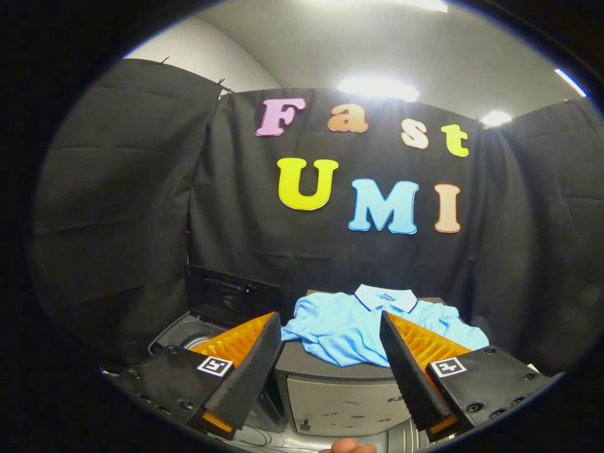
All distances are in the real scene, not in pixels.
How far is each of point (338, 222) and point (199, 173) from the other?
847mm

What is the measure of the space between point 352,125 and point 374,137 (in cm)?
14.7

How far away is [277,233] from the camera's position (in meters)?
1.07

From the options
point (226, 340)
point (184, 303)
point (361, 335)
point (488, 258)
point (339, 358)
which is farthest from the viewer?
point (184, 303)

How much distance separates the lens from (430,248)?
0.93 meters

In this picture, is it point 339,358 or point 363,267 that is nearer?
point 339,358

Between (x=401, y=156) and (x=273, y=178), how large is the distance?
710 millimetres

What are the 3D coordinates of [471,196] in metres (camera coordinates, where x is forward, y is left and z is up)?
(0.836, -0.943, 0.205)

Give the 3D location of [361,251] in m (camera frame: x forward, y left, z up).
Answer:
(1.016, -0.306, -0.153)

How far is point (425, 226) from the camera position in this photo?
3.053 feet

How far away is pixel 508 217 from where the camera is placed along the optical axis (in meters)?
0.59

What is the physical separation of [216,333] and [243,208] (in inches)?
28.64

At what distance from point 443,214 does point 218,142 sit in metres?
1.35

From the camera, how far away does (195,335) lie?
530 mm

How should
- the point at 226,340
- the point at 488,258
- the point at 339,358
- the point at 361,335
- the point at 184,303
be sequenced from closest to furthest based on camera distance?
1. the point at 226,340
2. the point at 339,358
3. the point at 361,335
4. the point at 488,258
5. the point at 184,303

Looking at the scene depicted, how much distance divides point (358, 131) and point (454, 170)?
0.61 metres

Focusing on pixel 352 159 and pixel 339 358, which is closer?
pixel 339 358

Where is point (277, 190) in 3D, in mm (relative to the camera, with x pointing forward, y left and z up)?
(1065, 133, 216)

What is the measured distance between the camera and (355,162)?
39.40 inches

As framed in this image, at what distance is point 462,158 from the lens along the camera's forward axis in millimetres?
845

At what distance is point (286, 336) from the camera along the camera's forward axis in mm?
284

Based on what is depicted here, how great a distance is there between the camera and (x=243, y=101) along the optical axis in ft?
3.30
